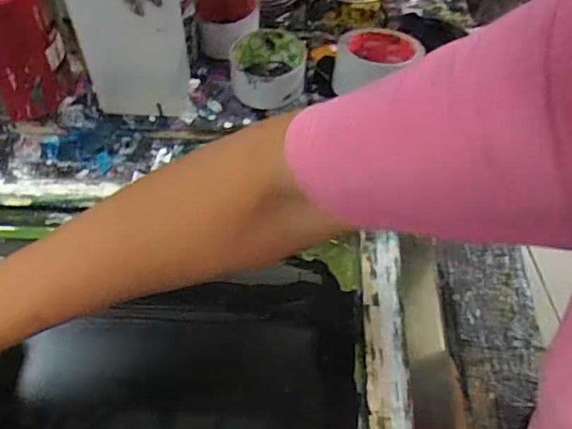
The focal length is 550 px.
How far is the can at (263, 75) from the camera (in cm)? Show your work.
Endpoints: (268, 28), (268, 112)
Physical size ≈ 9.3 cm
Size in pixels = 112 - 28 = 84 px
Distance = focal length × physical size / size in pixels = 550 × 9.3 / 84 = 60.9 cm
